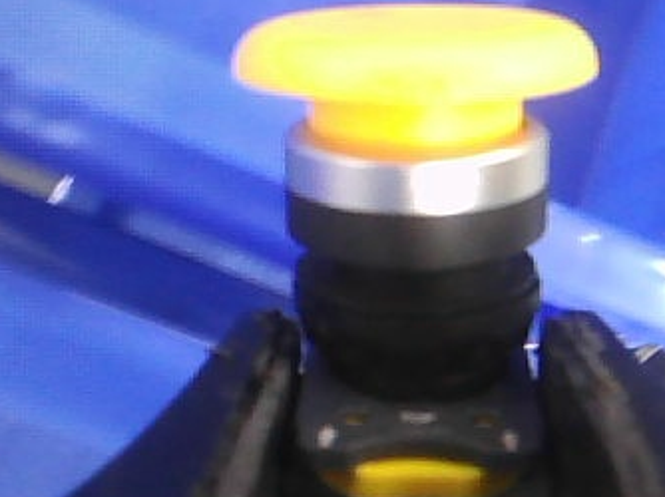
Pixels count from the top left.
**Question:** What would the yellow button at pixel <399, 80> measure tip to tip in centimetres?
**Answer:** 4

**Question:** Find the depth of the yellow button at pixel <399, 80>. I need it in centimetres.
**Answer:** 11

